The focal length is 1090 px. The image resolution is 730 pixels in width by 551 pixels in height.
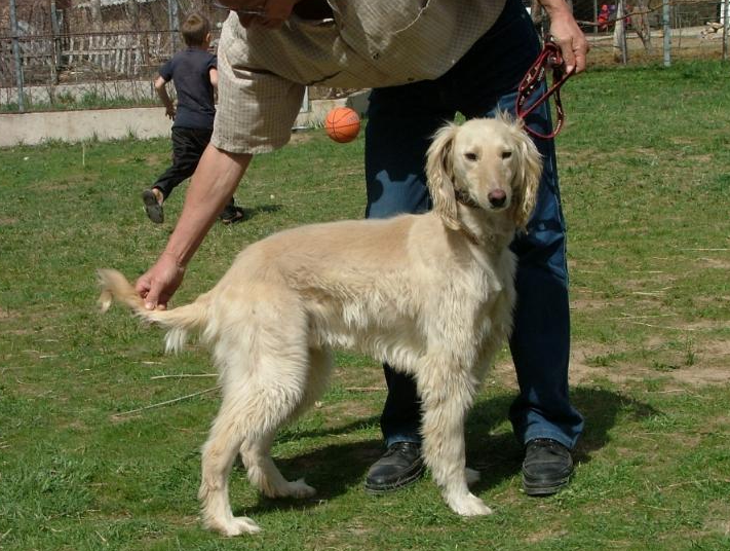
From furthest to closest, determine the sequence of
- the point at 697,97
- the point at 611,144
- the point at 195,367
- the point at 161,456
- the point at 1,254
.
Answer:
the point at 697,97 → the point at 611,144 → the point at 1,254 → the point at 195,367 → the point at 161,456

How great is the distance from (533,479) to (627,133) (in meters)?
9.12

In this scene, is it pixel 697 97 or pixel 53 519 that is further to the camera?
pixel 697 97

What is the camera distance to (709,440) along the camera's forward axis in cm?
450

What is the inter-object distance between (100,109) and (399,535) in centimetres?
1384

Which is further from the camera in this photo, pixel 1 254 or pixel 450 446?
pixel 1 254

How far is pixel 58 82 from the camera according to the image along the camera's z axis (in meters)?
17.4

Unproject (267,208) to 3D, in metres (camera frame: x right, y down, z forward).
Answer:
(-0.98, -0.68, 10.91)

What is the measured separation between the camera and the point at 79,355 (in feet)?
21.4

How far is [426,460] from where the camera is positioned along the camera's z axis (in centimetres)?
417

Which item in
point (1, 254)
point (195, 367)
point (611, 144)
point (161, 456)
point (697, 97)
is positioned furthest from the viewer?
point (697, 97)

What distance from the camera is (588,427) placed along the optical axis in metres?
4.88

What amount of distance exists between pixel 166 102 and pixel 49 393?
6.78 meters

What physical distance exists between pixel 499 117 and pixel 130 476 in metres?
2.12

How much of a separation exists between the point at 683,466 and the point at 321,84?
2070 mm

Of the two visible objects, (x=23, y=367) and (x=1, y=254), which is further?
(x=1, y=254)

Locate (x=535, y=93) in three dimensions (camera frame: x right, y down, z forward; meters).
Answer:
(0.68, -0.72, 4.32)

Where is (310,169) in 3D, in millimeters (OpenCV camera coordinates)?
(-637, -1244, 12704)

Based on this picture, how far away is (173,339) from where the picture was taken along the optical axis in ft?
13.9

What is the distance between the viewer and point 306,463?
4840mm

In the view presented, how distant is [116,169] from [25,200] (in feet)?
6.14

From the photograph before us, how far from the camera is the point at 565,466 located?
4249 millimetres

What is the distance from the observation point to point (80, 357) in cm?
649
